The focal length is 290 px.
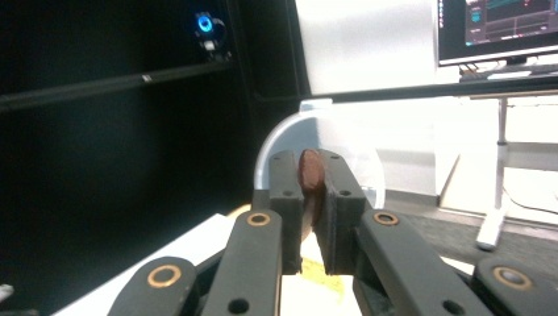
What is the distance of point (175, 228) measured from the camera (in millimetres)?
1370

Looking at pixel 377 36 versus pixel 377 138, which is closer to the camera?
pixel 377 36

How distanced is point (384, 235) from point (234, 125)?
156.2cm

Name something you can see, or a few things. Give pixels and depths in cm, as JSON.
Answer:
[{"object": "spoon", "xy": [312, 173], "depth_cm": 9.4}]

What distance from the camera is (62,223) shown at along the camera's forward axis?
1.012 meters

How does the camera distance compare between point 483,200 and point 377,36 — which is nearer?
point 377,36

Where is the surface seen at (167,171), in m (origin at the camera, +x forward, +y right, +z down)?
(1.307, -0.506, 0.065)

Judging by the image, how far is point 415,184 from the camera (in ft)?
5.894

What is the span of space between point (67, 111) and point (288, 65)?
984 millimetres

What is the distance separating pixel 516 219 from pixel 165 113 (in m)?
1.893

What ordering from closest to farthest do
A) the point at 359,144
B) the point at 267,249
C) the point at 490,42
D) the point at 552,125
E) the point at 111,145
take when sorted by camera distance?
the point at 267,249, the point at 359,144, the point at 111,145, the point at 490,42, the point at 552,125

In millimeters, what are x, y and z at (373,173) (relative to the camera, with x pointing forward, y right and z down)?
(263, 87, 14)

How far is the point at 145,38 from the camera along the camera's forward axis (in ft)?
3.878

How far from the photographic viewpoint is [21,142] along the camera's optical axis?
0.909 metres

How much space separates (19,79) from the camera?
0.894 metres

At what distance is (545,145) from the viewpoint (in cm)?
158.6

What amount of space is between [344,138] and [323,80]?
1.629 meters

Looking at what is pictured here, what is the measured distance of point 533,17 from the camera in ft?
4.169
